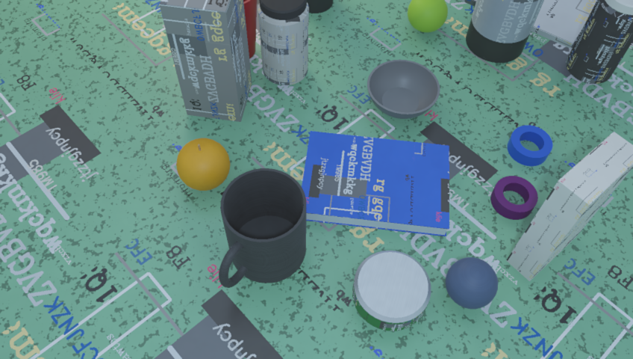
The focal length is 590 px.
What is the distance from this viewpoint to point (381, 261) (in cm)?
66.3

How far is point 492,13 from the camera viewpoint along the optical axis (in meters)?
0.821

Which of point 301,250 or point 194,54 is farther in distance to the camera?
point 194,54

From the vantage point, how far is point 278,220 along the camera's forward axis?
0.725 m

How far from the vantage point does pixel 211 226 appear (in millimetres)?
723

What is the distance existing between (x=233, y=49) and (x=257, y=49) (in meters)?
0.184

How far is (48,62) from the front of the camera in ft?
2.846

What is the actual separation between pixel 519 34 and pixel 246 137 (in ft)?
1.354

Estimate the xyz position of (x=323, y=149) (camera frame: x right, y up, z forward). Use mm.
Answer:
(9, 38, 766)

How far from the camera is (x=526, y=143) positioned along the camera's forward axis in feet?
2.632

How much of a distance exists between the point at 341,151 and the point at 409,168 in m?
0.089

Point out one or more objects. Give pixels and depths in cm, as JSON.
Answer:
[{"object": "mug", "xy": [263, 217], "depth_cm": 72.7}, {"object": "box", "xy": [210, 55], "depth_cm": 71.3}]

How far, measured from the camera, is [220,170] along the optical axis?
717 millimetres

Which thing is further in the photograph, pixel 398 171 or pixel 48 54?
pixel 48 54

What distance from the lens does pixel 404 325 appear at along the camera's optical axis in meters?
0.641

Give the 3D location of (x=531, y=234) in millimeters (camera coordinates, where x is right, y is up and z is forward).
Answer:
(231, -59, 639)

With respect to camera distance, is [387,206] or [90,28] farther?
[90,28]

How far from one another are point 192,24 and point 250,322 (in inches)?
13.47
